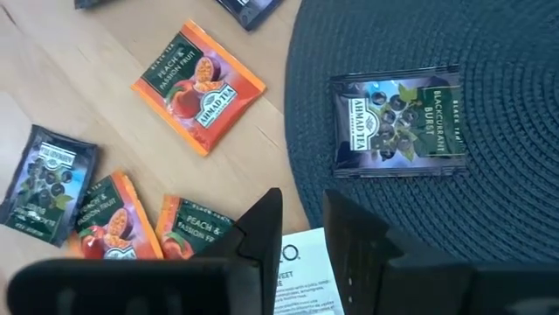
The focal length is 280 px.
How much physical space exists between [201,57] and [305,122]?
0.287ft

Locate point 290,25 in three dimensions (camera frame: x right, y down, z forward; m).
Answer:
(0.009, -0.091, 0.196)

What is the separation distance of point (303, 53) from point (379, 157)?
3.35 inches

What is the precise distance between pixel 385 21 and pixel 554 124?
4.54 inches

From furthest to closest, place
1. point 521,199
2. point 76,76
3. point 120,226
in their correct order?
1. point 76,76
2. point 120,226
3. point 521,199

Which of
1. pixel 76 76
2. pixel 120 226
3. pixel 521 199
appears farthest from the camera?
pixel 76 76

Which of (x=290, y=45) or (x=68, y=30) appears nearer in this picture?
(x=290, y=45)

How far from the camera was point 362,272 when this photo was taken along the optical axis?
74mm

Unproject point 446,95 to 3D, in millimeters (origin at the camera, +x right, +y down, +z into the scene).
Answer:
(104, -38, 172)

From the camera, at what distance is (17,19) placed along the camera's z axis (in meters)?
0.232

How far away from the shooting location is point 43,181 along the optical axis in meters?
0.208

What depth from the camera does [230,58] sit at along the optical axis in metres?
0.199

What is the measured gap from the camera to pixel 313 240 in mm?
178

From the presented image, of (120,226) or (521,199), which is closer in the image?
(521,199)

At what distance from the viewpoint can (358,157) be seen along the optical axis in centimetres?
17.7

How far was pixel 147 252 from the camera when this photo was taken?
191 millimetres

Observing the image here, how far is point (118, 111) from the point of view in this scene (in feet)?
0.691

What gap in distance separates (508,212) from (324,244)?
0.354 ft

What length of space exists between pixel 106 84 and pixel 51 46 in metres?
0.061

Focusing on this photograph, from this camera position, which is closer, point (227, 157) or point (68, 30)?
point (227, 157)

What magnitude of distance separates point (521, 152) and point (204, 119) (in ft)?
0.644

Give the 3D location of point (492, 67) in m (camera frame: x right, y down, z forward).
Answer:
(0.131, -0.054, 0.171)

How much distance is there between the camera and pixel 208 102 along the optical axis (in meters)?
0.196
